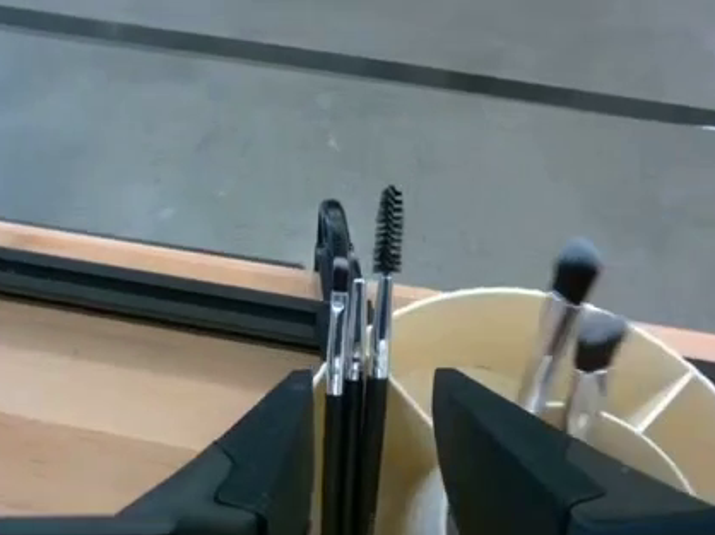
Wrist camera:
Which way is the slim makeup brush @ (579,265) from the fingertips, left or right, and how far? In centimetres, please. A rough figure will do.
4 cm to the right
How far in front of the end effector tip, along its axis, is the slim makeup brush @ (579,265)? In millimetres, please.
approximately 5 mm
